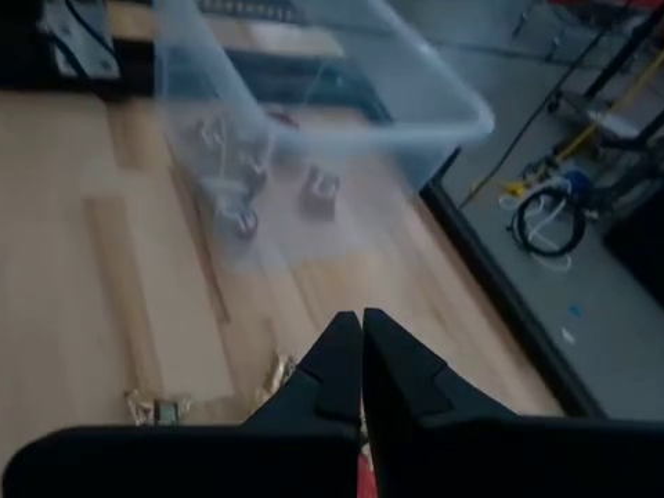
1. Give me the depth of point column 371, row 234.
38.8 cm from the camera.
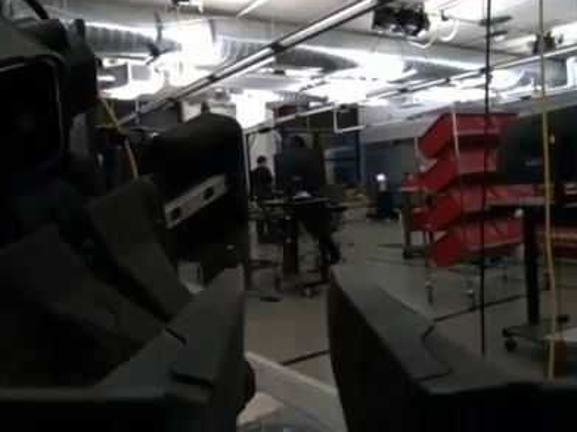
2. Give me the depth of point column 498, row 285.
431.3 cm from the camera.
